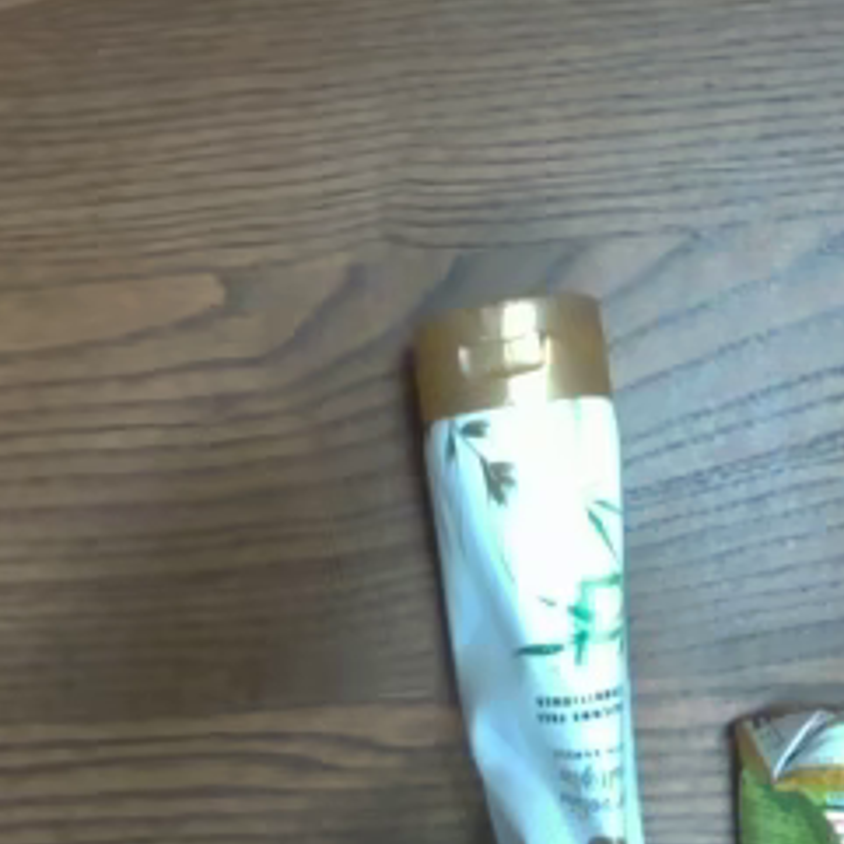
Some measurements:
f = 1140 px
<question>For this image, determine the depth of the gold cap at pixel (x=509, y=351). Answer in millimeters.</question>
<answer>268</answer>
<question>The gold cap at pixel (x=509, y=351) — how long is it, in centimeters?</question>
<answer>4.6</answer>
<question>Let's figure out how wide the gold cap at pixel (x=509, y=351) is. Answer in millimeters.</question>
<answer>25</answer>
